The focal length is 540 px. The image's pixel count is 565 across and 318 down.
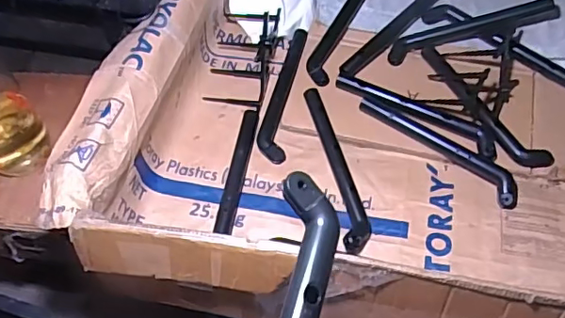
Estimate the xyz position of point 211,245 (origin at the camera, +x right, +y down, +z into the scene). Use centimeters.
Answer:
(-7.2, 8.8, 55.1)

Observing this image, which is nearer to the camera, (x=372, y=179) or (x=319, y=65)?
(x=372, y=179)

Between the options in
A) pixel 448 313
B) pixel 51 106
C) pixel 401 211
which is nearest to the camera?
pixel 448 313

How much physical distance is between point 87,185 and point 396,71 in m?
0.474

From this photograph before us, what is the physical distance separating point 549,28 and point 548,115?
0.449 ft

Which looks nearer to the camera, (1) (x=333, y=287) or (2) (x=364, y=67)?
(1) (x=333, y=287)

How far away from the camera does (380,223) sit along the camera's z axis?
0.705 meters

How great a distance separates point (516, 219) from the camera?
70.2 cm

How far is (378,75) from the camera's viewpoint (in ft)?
2.656

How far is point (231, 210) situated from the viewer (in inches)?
27.61

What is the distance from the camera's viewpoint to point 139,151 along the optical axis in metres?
0.689

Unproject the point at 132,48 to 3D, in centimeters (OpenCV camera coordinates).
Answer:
(-19.2, -14.2, 69.2)

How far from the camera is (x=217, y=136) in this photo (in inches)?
31.18

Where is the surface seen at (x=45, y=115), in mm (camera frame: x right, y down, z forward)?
(-349, -65, 797)

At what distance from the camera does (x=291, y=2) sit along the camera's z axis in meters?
0.876

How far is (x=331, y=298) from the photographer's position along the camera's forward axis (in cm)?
57.7

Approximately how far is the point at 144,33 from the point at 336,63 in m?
0.284

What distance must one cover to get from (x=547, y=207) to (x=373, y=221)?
0.229 metres

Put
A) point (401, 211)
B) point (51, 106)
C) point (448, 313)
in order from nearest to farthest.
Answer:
point (448, 313), point (401, 211), point (51, 106)

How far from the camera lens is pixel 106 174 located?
2.044ft

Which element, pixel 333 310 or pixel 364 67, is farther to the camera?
pixel 364 67

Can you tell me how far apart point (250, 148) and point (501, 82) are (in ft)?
1.240

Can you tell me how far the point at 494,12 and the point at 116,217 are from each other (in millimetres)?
615
